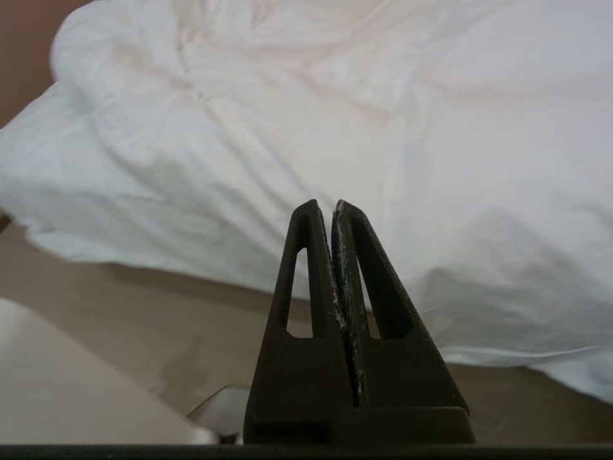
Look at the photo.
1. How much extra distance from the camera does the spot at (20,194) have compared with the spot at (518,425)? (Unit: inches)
~7.3 inches
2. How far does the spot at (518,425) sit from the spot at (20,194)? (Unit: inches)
~51.1 inches
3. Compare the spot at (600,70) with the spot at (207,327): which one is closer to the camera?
The spot at (600,70)
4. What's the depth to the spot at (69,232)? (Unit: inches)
~44.0 inches
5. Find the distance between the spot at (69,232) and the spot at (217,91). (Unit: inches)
~26.2 inches
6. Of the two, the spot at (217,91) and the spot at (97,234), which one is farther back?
The spot at (97,234)
